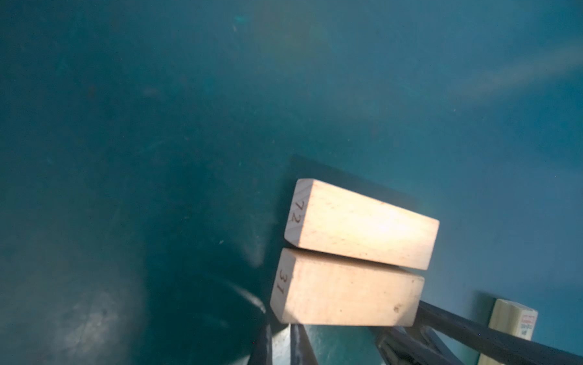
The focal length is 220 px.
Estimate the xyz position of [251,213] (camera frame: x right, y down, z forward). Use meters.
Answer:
(-0.016, 0.012, 0.086)

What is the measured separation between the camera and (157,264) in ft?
0.239

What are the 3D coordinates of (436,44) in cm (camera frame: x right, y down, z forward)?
(7.4, -6.5, 12.4)

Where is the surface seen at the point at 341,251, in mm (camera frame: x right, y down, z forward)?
(20, 26, 87)

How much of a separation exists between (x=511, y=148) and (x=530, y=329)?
0.125m

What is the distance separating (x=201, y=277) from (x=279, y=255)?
32 mm

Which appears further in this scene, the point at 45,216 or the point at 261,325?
the point at 261,325

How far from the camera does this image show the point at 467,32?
133 millimetres

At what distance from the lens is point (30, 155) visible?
0.195ft

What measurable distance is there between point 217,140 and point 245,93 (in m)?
0.020

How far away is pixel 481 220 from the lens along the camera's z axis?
5.87 inches

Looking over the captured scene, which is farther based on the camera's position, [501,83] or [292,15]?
[501,83]

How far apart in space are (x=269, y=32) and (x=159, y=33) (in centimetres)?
3.8

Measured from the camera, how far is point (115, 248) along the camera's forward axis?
68 millimetres

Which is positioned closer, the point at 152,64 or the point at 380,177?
the point at 152,64

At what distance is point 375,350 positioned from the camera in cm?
11.7

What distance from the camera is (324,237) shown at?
0.083 m

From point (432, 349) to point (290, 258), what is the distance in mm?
89

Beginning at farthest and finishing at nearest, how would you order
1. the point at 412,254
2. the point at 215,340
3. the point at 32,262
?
the point at 412,254, the point at 215,340, the point at 32,262

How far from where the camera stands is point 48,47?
0.202 ft

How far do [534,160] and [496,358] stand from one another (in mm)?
147

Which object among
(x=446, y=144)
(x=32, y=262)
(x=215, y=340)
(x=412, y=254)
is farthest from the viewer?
(x=446, y=144)

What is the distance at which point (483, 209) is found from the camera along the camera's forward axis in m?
0.149
